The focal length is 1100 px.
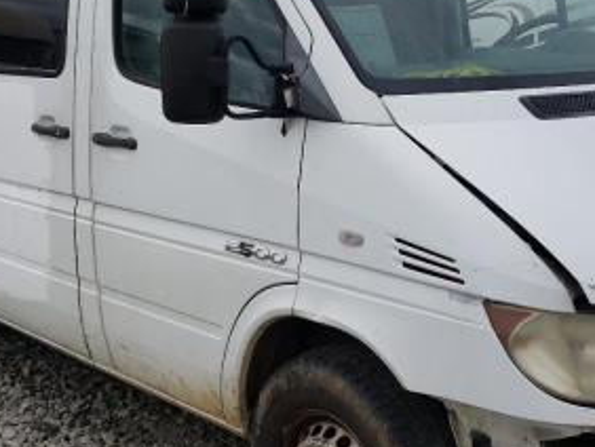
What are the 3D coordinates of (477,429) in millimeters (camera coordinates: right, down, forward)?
(470, 533, 2904)

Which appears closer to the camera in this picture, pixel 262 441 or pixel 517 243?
pixel 517 243

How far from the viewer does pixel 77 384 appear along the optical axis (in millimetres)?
5294

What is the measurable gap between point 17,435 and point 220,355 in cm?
159

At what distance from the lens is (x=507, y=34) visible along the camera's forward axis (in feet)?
11.7

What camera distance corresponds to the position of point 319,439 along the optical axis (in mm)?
3310

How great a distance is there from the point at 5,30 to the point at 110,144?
100 cm

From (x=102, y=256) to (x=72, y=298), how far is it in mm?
320

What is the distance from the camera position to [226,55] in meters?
3.04

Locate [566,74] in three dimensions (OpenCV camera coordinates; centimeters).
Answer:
(87, -48, 350)

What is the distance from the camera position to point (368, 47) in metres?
3.22

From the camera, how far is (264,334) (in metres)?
3.52

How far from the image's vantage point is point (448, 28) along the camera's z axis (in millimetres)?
3415

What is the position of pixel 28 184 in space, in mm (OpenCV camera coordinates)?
(-1075, -158, 4399)

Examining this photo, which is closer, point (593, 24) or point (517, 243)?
point (517, 243)

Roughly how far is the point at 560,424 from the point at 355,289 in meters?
0.68

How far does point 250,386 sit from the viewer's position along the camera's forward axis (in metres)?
3.61

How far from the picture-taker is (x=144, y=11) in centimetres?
379

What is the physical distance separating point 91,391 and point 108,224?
1.47m

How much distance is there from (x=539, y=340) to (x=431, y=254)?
1.15 ft
